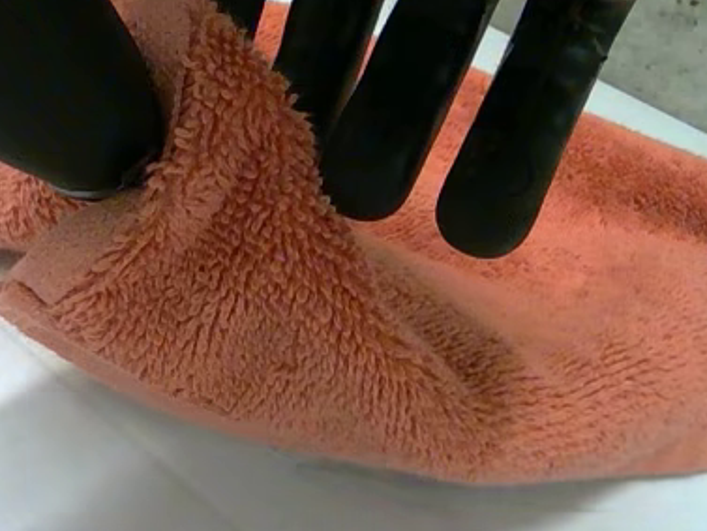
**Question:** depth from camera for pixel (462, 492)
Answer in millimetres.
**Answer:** 183 mm

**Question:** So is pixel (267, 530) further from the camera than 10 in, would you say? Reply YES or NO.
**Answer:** NO

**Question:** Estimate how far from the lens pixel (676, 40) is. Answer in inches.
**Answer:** 22.8 in

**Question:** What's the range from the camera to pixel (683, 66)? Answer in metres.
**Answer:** 0.582 m

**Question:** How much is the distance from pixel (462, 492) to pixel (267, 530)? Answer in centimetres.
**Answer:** 5.3 cm

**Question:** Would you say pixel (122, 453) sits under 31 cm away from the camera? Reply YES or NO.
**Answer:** YES

